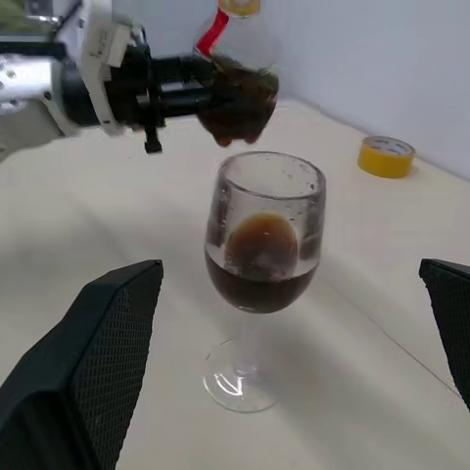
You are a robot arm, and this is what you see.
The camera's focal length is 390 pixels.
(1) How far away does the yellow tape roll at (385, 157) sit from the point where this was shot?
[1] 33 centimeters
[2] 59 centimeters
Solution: [2] 59 centimeters
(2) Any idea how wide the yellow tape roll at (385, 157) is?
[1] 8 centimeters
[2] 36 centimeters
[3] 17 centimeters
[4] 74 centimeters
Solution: [1] 8 centimeters
